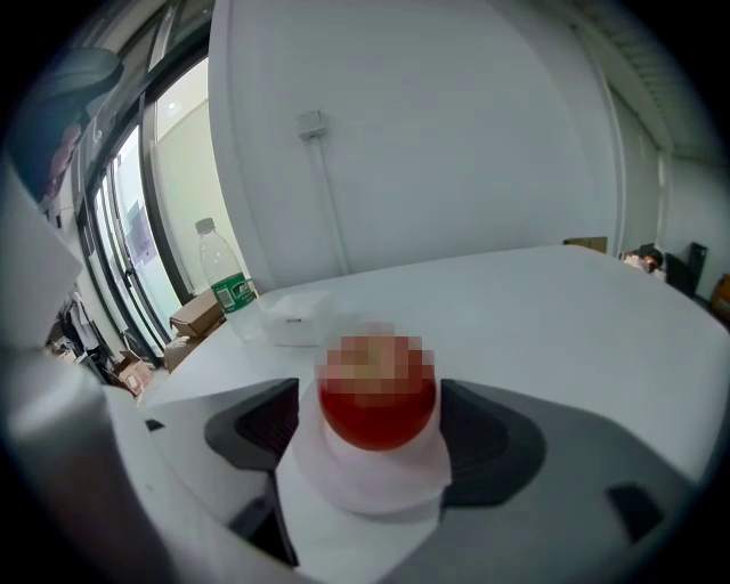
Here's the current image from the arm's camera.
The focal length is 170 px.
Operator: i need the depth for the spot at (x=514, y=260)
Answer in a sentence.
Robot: The spot at (x=514, y=260) appears at a camera distance of 372 mm.
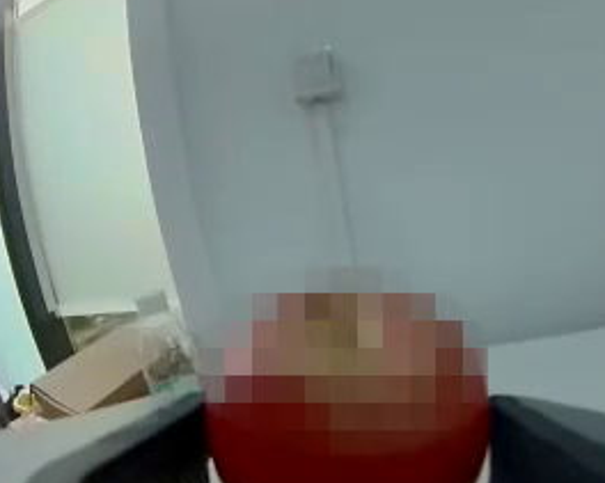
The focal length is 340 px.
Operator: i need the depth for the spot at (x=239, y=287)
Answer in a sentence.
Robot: The spot at (x=239, y=287) appears at a camera distance of 697 mm.
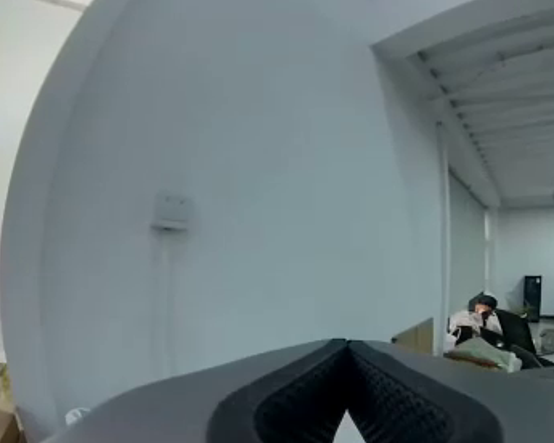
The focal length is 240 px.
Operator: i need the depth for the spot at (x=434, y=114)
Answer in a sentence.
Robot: The spot at (x=434, y=114) appears at a camera distance of 1665 mm.
